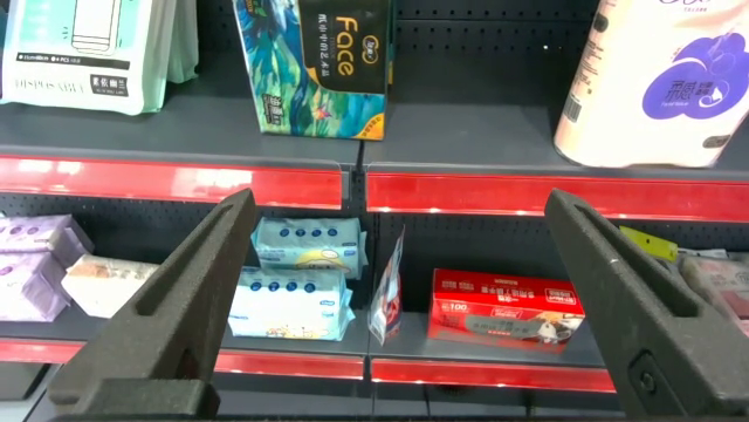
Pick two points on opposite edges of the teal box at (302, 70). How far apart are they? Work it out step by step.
Real size: about 13.7 cm
Opposite edges: (248, 70), (389, 70)
Apparent size = 389 - 248 = 141 px
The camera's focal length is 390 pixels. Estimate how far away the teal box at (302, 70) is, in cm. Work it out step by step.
Depth = focal length * real size / apparent size = 390 * 13.7 / 141 = 37.9 cm
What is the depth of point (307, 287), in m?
0.657
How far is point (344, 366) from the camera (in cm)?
67.3
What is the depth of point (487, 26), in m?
0.566
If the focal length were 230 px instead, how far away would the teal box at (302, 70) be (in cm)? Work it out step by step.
Depth = focal length * real size / apparent size = 230 * 13.7 / 141 = 22.3 cm
